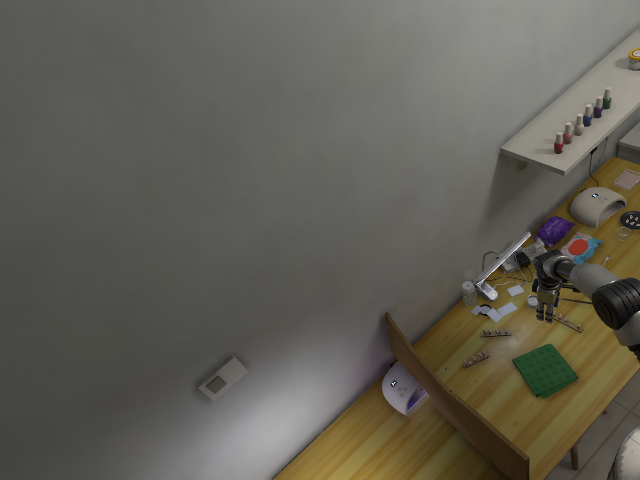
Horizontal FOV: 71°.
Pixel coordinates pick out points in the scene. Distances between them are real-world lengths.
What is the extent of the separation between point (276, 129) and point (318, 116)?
116 mm

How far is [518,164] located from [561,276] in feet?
1.912

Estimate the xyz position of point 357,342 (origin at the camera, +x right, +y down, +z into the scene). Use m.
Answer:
(0.134, 0.366, 1.606)

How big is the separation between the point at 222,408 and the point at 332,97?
0.939 meters

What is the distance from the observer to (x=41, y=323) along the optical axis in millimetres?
899

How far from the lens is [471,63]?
129.0 cm

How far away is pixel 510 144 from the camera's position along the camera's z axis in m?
1.564

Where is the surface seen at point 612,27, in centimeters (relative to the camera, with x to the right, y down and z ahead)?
(106.9, -77.7, 164.5)

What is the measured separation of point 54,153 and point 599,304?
1.184m

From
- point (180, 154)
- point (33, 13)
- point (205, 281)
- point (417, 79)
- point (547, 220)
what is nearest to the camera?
point (33, 13)

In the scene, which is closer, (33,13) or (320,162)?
(33,13)

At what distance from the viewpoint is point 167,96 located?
2.765ft

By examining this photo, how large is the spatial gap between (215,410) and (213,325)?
322 millimetres

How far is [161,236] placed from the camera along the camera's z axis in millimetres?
967

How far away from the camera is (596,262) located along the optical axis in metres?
1.812

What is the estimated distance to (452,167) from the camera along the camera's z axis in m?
1.463

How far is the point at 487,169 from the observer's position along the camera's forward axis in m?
1.589

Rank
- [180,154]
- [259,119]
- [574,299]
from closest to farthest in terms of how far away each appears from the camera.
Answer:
1. [180,154]
2. [259,119]
3. [574,299]

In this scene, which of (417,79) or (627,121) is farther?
(627,121)

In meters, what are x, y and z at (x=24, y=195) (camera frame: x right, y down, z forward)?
(-0.511, -0.077, 0.779)

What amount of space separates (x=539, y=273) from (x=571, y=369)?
17.51 inches

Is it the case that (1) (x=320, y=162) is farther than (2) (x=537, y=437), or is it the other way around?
(2) (x=537, y=437)

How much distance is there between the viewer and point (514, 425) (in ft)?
4.995
